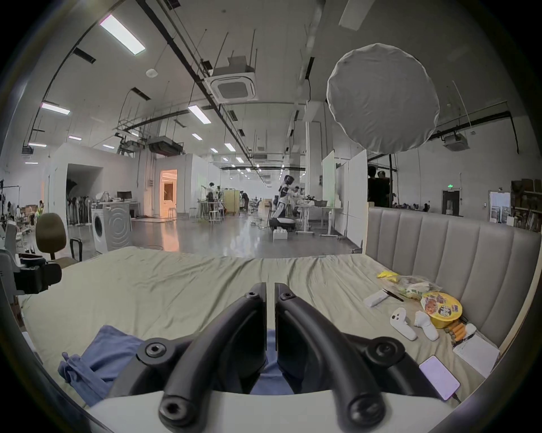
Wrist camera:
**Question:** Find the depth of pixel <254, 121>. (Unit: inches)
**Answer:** 260.4 in.

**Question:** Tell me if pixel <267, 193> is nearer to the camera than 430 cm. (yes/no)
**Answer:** No.

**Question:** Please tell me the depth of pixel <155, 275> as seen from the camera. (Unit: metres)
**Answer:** 0.645 m.

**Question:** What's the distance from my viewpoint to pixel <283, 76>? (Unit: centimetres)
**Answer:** 385.9 cm.

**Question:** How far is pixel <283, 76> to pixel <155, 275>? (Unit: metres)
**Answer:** 5.872 m.

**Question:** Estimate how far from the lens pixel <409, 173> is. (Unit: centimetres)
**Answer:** 518.5 cm.

